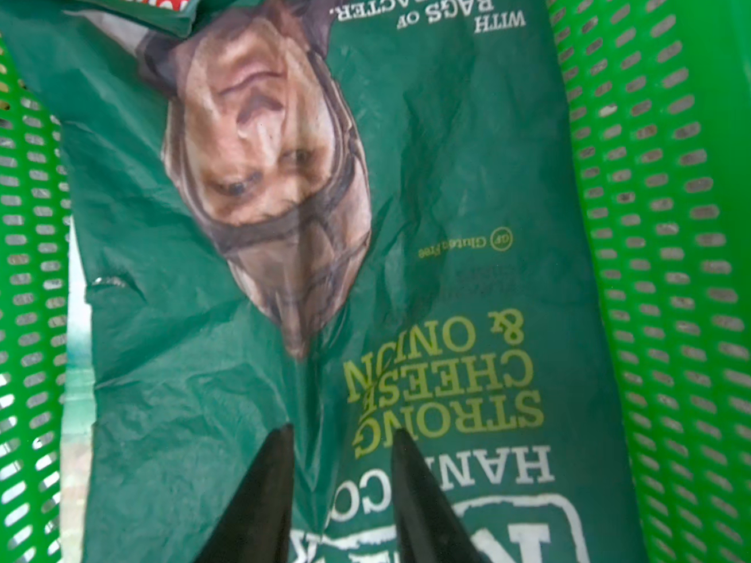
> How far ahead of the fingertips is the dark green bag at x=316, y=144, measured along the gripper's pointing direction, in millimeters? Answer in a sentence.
The dark green bag at x=316, y=144 lies ahead of the gripper tips, along the gripper axis, by 61mm.
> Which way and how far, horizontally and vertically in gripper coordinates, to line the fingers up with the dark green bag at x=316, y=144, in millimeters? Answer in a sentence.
Aligning the claw with the dark green bag at x=316, y=144 in the gripper's frame takes 10mm to the left and 55mm up.
